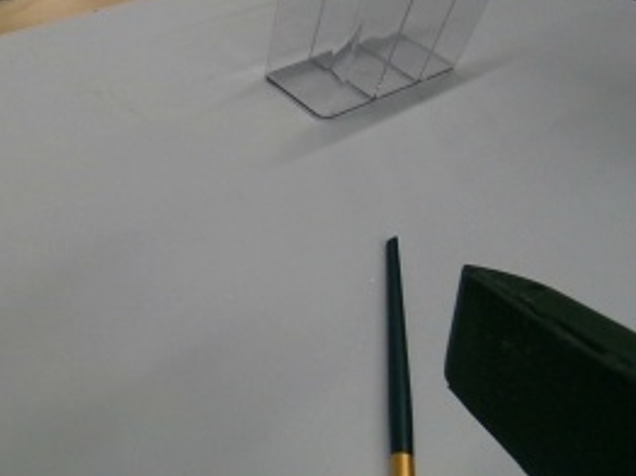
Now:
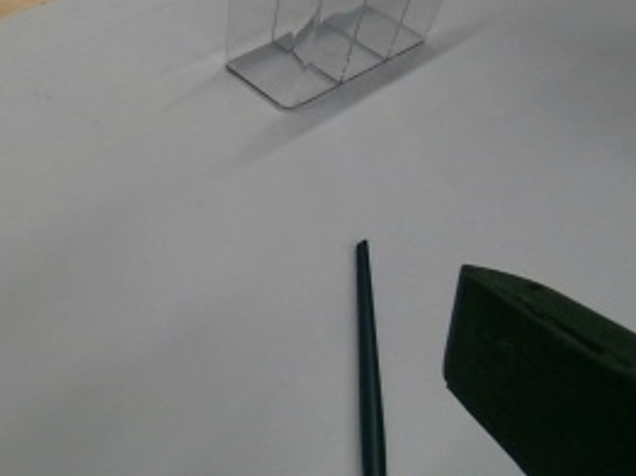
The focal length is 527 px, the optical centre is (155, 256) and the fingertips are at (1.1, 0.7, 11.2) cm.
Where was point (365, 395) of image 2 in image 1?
[393, 386]
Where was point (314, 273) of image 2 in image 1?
[345, 264]
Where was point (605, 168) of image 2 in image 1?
[622, 189]
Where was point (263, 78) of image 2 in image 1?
[301, 90]
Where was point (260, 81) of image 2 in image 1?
[299, 92]
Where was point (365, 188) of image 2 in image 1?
[395, 192]
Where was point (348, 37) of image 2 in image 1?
[382, 60]
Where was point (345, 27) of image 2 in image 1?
[380, 51]
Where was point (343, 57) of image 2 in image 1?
[377, 76]
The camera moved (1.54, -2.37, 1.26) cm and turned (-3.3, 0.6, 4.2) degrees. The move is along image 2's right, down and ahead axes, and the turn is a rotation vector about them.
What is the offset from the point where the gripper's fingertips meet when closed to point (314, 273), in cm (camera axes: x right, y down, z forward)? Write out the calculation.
Match in image 1: (345, 264)
Lens distortion: small
Corrected for the turn = (345, 264) rotated by (3.3, -0.6, -4.2) degrees = (338, 220)
Shift in y = 220 - 273 = -53 px
Pixels from centre = 220 - 256 = -36 px
Depth = (focal length * move down - pixels from centre * move ahead) / shift = (527 * (-2.37) - (-36) * 1.26) / (-53) = (-1248.99 - (-45.36)) / (-53) = -1203.63 / (-53) = 22.7 cm
Right of the camera = (x - centre x) * depth / focal length = (314 - 155) * 22.7 / 527 = 6.8 cm
Down from the camera = (y - centre y) * depth / focal length = (273 - 256) * 22.7 / 527 = 0.7 cm
Offset = (right, down, depth) - fingertips = (6.8, 0.7, 22.7) - (1.1, 0.7, 11.2) = (5.7, 0.0, 11.5) cm
Would the fingertips close on that exact spot? no
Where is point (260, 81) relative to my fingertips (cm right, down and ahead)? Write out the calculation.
Match in image 1: (299, 92)
Lens distortion: small
Corrected for the turn = (299, 92) rotated by (3.3, -0.6, -4.2) degrees = (282, 48)
Shift in y = 48 - 81 = -33 px
Pixels from centre = 48 - 256 = -208 px
Depth = (focal length * move down - pixels from centre * move ahead) / shift = (527 * (-2.37) - (-208) * 1.26) / (-33) = (-1248.99 - (-262.08)) / (-33) = -986.91 / (-33) = 29.9 cm
Right of the camera = (x - centre x) * depth / focal length = (260 - 155) * 29.9 / 527 = 6.0 cm
Down from the camera = (y - centre y) * depth / focal length = (81 - 256) * 29.9 / 527 = -9.9 cm
Offset = (right, down, depth) - fingertips = (6.0, -9.9, 29.9) - (1.1, 0.7, 11.2) = (4.9, -10.6, 18.7) cm
Would the fingertips close on that exact spot? no
